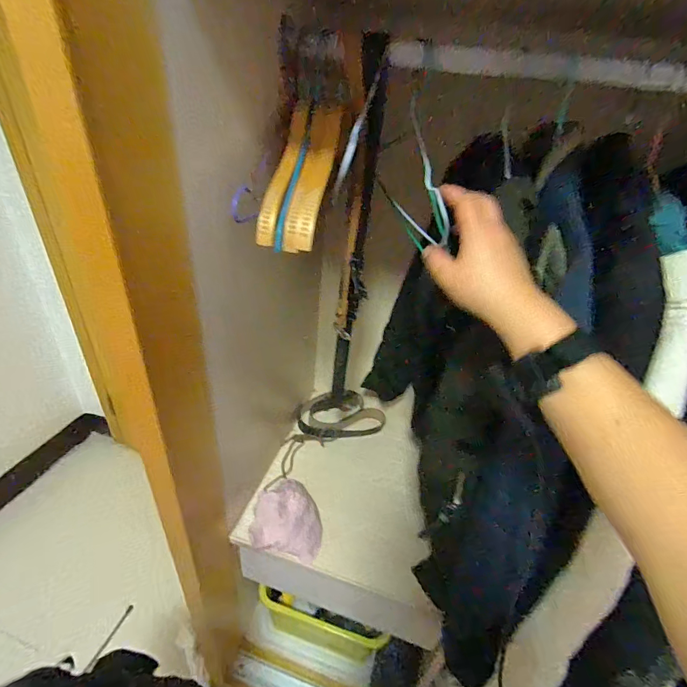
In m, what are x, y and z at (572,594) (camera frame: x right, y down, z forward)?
(0.428, 0.470, 0.705)

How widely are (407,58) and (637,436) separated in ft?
1.759

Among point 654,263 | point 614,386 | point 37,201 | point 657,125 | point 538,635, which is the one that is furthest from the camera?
point 538,635

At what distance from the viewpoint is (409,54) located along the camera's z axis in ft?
1.681

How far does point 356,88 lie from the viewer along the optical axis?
0.532 metres

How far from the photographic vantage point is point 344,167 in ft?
1.187

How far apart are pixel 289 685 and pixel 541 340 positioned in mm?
1344

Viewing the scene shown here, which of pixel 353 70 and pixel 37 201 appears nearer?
pixel 353 70

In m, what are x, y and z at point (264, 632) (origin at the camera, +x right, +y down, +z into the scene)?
(-0.240, 0.875, 1.139)

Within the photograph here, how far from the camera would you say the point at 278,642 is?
1.131 m

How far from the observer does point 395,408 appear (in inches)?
43.74

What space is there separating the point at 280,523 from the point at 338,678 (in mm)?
680

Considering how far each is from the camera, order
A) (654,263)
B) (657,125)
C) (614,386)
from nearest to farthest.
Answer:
(614,386) → (654,263) → (657,125)

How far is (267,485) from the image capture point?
931 millimetres

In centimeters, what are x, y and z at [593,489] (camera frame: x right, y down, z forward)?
(18.2, 10.6, 27.5)

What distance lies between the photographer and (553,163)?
460 millimetres

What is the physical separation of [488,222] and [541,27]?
319mm

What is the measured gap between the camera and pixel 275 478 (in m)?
0.950

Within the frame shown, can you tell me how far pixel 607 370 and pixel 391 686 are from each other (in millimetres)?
1184

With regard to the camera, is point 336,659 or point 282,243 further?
point 336,659

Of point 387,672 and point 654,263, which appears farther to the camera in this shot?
point 387,672

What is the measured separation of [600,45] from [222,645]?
156.4 centimetres

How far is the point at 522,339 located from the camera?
0.991ft
